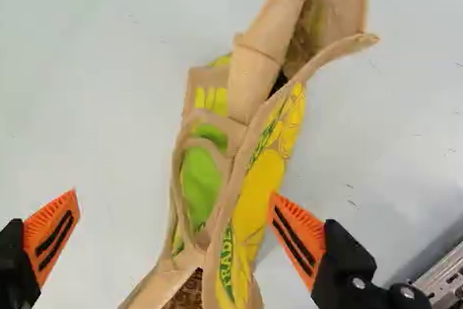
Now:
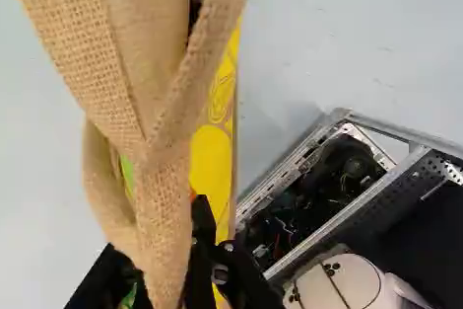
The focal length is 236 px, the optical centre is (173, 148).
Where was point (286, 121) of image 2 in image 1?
[420, 214]
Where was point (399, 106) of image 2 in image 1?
out of view
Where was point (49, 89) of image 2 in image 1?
[106, 162]
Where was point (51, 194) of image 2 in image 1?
[96, 283]
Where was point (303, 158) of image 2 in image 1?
[462, 275]
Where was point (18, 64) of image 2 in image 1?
[76, 135]
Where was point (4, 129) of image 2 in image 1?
hidden
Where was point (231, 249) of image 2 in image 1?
on the gripper
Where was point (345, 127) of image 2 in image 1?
out of view
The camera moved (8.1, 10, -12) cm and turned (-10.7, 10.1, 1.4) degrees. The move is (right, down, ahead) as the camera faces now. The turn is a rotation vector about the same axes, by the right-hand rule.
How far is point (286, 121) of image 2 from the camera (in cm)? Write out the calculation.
Match in image 1: (420, 214)
Lens distortion: too large to triangulate
Estimated depth ≈ 66.0 cm
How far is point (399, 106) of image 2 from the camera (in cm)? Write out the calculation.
Match in image 1: out of view, so can't triangulate
Estimated depth ≈ 62.0 cm
